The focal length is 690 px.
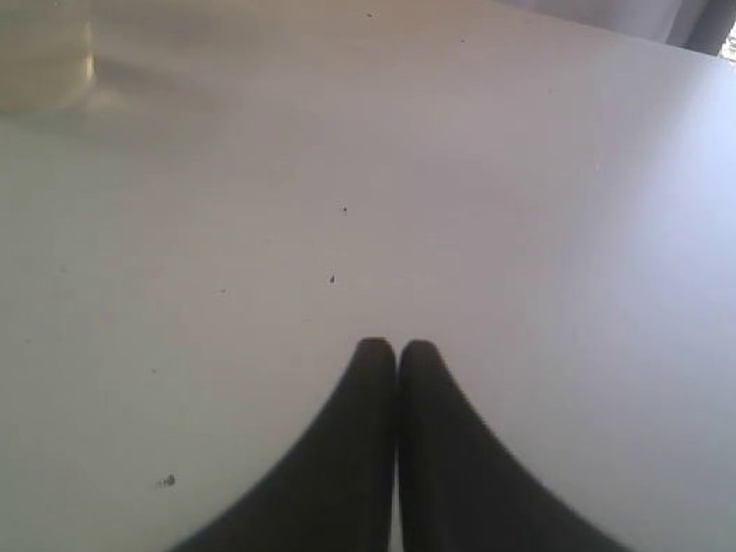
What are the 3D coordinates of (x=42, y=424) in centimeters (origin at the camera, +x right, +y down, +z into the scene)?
(-11.8, 5.4, 26.3)

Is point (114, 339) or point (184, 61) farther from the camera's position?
point (184, 61)

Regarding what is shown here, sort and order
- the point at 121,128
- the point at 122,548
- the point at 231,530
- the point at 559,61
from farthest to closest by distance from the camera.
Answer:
the point at 559,61
the point at 121,128
the point at 122,548
the point at 231,530

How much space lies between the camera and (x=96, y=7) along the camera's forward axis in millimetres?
503

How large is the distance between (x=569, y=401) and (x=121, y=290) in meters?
0.206

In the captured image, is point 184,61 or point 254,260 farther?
point 184,61

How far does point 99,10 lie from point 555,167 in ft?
1.130

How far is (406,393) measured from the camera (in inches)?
3.79

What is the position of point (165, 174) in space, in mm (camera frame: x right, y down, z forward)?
(-110, -55, 378)

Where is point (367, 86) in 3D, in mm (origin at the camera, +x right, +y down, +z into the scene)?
(-1, -136, 489)

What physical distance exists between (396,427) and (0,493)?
0.203 m

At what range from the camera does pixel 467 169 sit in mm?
434

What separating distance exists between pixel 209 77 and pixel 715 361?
34.8 centimetres

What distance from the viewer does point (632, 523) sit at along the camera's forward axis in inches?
10.78

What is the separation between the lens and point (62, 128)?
0.392 m

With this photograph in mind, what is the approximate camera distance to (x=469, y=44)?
572 millimetres

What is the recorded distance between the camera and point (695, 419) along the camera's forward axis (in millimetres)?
317

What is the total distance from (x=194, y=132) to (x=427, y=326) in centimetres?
18.9

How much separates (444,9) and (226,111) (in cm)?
28.2

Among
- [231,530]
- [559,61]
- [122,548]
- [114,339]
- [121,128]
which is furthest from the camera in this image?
[559,61]

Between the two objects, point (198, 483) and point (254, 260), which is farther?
point (254, 260)

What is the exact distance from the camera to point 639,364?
1.102 feet

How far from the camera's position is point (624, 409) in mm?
314
